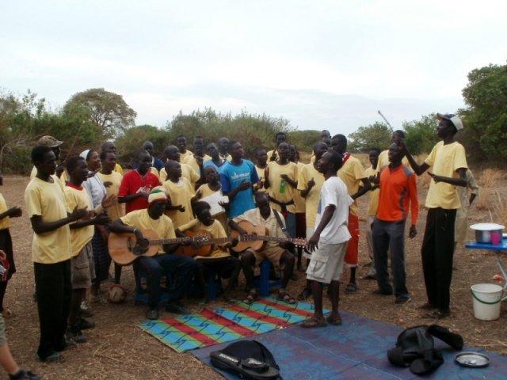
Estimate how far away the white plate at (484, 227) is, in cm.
554.7
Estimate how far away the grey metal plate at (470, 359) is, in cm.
426.2
